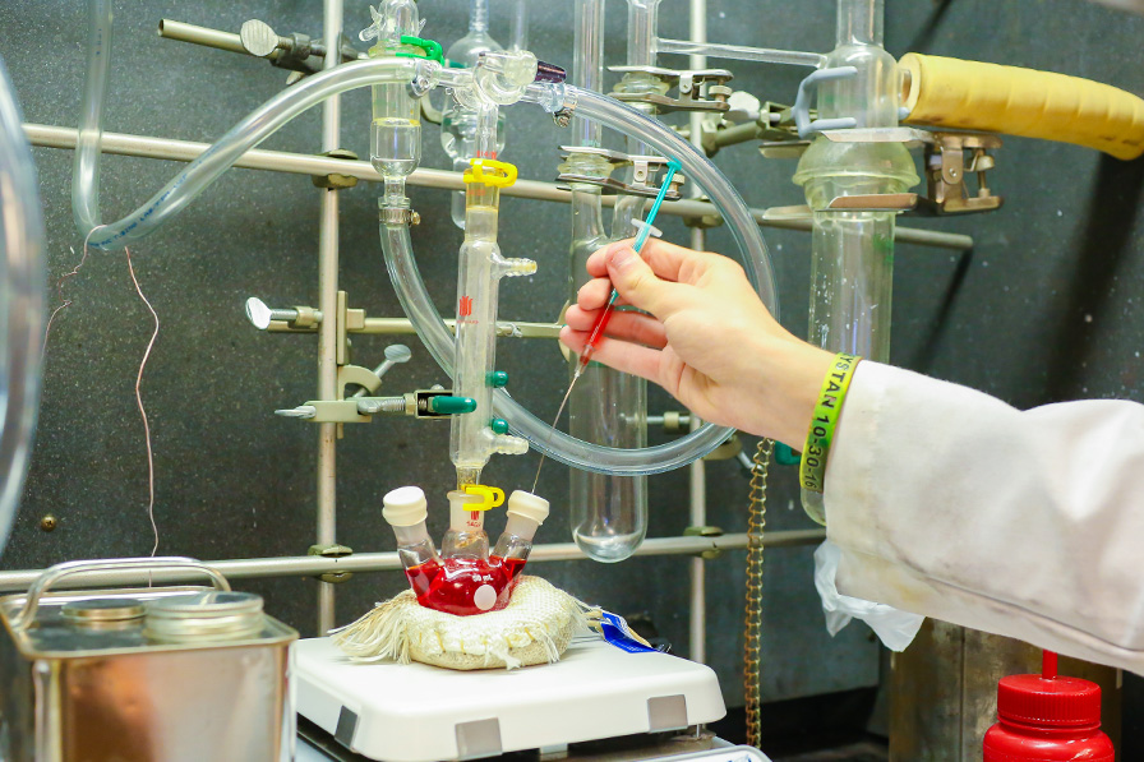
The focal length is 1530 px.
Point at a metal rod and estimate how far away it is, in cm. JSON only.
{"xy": [427, 181], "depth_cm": 93.8}
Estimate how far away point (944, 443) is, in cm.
68.8
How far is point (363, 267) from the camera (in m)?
1.01
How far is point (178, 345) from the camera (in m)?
0.95
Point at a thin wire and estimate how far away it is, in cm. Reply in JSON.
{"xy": [141, 405], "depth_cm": 88.4}
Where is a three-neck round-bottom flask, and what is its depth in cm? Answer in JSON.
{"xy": [462, 549], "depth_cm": 81.6}
